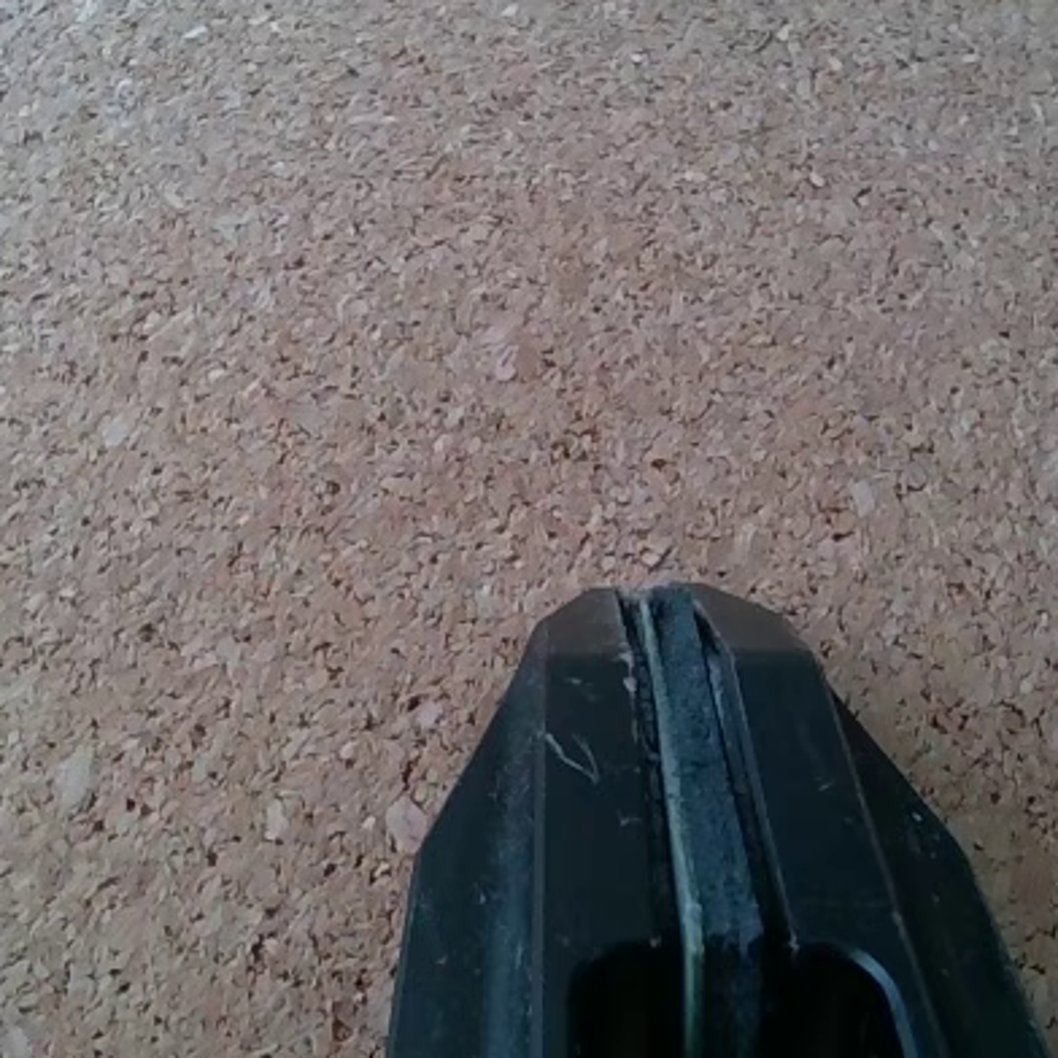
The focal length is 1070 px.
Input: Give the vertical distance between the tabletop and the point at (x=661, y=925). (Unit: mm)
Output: Its height is 38 mm.
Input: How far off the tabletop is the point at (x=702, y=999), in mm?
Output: Its height is 35 mm.
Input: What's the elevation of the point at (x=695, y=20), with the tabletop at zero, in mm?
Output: It's 0 mm up.
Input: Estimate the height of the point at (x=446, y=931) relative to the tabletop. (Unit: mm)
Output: It's 34 mm up.
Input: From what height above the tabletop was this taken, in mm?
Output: The camera is at 101 mm.
